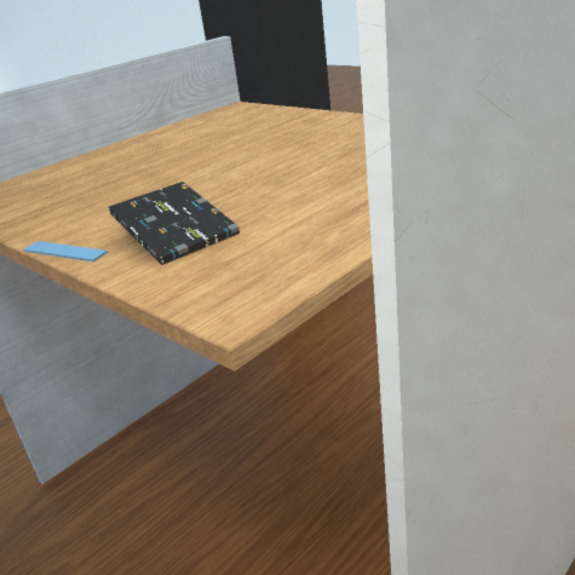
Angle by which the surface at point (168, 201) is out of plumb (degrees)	77
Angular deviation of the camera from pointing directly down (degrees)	61
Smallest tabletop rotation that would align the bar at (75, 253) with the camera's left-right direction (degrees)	27
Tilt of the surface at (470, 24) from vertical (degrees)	0
